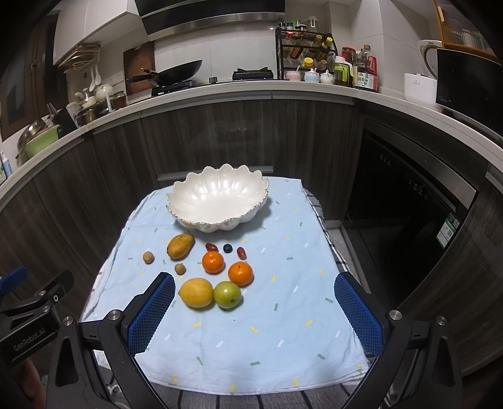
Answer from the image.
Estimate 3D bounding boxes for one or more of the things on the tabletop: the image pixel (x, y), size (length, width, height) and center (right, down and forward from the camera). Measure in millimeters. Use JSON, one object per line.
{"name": "yellow lemon", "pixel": [195, 292], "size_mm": [59, 45, 46], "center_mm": [-94, 160, 306]}
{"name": "green apple", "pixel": [227, 294], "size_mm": [43, 38, 40], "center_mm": [-40, 159, 306]}
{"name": "orange tangerine", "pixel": [213, 262], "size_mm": [42, 33, 30], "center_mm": [-77, 119, 375]}

